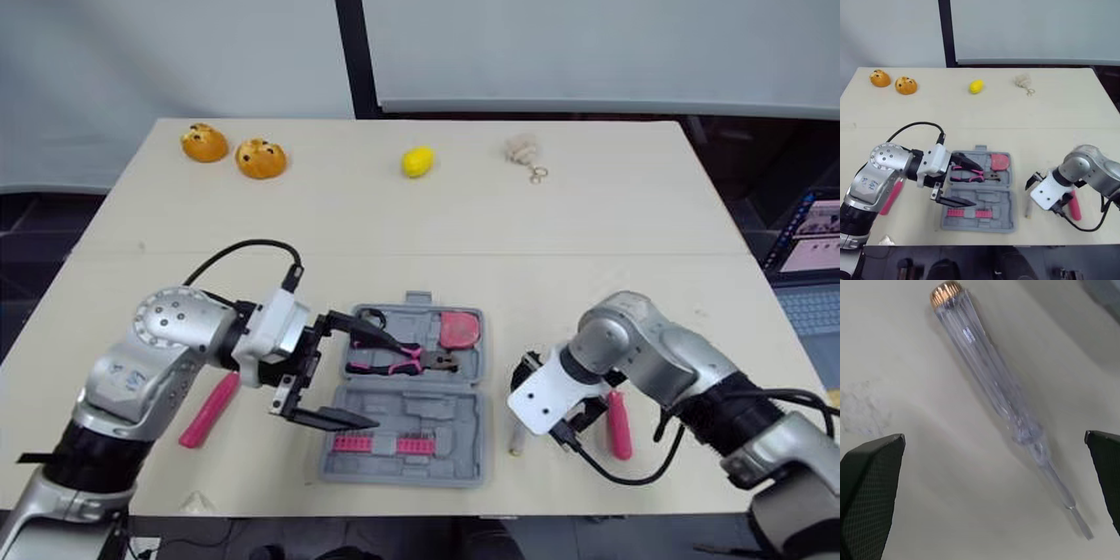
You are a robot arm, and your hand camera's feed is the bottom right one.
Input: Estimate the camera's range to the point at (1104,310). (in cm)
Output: 10.4 centimetres.
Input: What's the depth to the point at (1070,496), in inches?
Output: 4.7 inches.
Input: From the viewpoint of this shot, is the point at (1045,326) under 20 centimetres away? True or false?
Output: True.
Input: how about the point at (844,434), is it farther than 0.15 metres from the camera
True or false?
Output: False.
